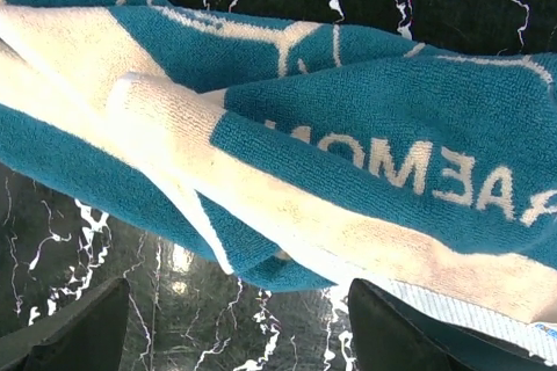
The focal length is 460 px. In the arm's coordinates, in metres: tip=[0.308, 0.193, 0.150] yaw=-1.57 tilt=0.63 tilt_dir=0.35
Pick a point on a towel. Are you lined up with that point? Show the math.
Towel: pixel (309, 154)
Spot straight below the gripper: (281, 222)
Offset right in the image ≈ 0.014 m
Offset up in the image ≈ 0.036 m
Image right, in the arm's axes = (cos(yaw), sin(yaw)) = (cos(-1.57), sin(-1.57)) = (0.001, -1.000)
Image up, in the arm's axes = (-sin(yaw), cos(yaw)) = (1.000, 0.001)
Move = offset right × image right + offset up × image up = 0.014 × (0.001, -1.000) + 0.036 × (1.000, 0.001) = (0.036, -0.014) m
Target = tip + move = (0.308, 0.193) + (0.036, -0.014) = (0.344, 0.179) m
Distance to move = √(0.036² + (-0.014)²) = 0.039 m
Lined up (within 0.02 m)? 0.039 ≥ 0.02, so no
